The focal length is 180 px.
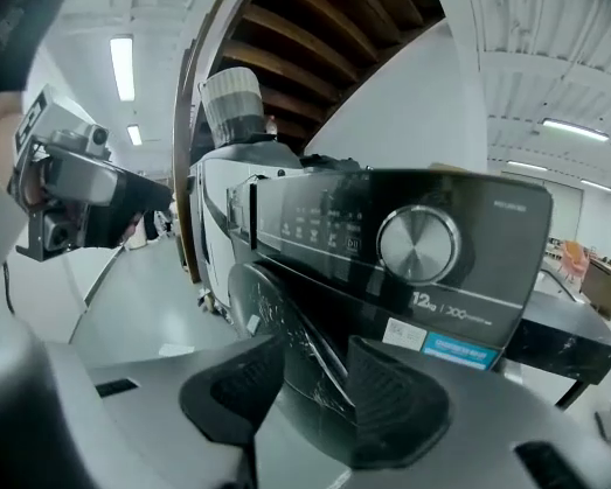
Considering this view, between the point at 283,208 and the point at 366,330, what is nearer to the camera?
the point at 366,330

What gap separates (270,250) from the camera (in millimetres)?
301

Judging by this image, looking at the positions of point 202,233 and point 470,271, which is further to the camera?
point 202,233

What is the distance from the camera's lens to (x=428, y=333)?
0.131m

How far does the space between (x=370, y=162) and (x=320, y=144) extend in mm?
649

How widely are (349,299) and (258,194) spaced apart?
23.0 cm

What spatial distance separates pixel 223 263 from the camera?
84.4 centimetres

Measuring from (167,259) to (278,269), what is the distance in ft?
9.291

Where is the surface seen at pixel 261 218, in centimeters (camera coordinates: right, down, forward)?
(-7.8, -4.5, 30.8)

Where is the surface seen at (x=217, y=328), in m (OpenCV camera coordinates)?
(-0.606, 0.567, 1.078)

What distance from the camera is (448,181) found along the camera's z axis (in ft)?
0.348

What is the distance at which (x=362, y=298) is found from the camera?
0.179m

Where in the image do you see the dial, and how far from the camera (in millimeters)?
[417, 242], 119 millimeters

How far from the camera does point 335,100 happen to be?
4.895ft

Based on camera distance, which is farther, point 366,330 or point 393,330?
point 366,330

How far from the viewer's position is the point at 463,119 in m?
0.935

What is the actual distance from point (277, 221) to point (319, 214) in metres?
0.088

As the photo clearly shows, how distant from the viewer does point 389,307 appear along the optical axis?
15.8cm
